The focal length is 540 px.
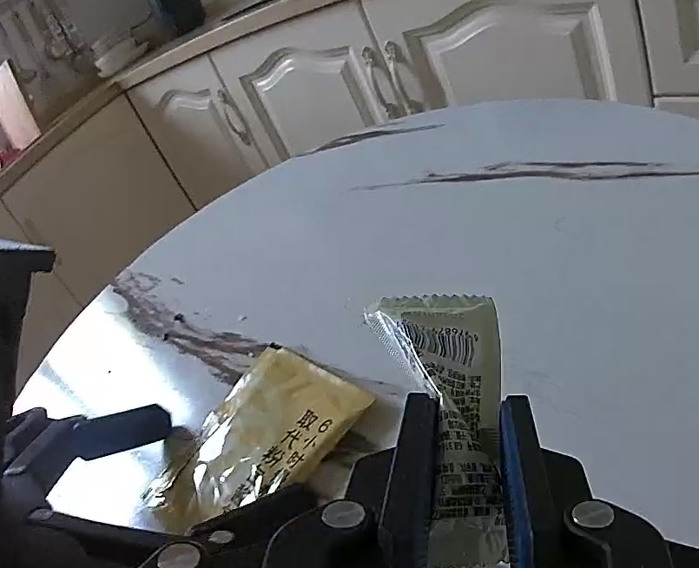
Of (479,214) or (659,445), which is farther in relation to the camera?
(479,214)

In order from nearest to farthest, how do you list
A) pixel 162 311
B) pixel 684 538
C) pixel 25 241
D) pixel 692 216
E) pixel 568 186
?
pixel 684 538
pixel 692 216
pixel 568 186
pixel 162 311
pixel 25 241

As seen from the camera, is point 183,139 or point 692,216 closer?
point 692,216

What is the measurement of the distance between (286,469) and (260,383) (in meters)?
0.05

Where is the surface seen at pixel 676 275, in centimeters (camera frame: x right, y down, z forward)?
(12.9, -0.3, 18.5)

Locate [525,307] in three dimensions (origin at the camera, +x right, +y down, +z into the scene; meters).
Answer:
(0.072, 0.010, 0.213)

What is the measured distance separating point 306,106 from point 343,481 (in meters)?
0.88

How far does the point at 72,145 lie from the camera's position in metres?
1.18

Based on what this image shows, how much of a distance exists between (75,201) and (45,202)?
0.08 m

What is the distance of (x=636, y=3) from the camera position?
51.9 centimetres

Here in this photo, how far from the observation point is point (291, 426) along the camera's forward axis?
0.21 meters

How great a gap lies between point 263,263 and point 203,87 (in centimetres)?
90.2

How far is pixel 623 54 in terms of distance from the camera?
57.7 centimetres

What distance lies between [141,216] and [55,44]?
0.84 m

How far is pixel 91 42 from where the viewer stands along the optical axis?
1651 mm

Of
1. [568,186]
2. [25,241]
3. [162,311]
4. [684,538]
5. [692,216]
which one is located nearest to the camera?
[684,538]

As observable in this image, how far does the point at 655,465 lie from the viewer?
13.9 cm

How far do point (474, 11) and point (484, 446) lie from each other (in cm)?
69.4

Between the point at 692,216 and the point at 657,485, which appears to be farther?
the point at 692,216

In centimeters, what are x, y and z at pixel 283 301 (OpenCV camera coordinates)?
(-3.7, 1.0, 29.5)

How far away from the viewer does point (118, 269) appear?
132.0 cm

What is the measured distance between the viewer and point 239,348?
0.28 metres

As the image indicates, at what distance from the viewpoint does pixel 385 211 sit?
0.32 meters
